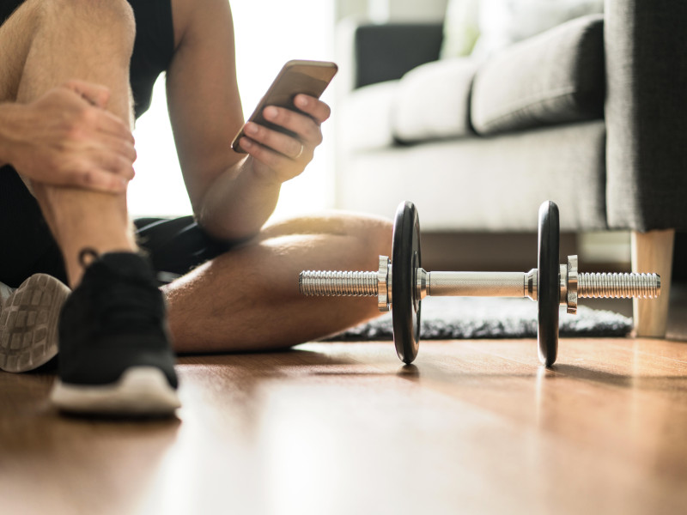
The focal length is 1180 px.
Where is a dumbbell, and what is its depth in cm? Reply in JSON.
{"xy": [422, 283], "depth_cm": 127.0}
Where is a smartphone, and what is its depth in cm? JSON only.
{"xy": [288, 90], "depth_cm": 127.1}
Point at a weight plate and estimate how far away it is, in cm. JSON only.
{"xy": [549, 283], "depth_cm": 118.6}
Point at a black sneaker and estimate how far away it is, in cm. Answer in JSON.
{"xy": [116, 342], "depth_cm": 95.5}
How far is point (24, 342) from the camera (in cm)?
121.9
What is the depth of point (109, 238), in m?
1.02
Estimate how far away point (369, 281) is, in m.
1.27
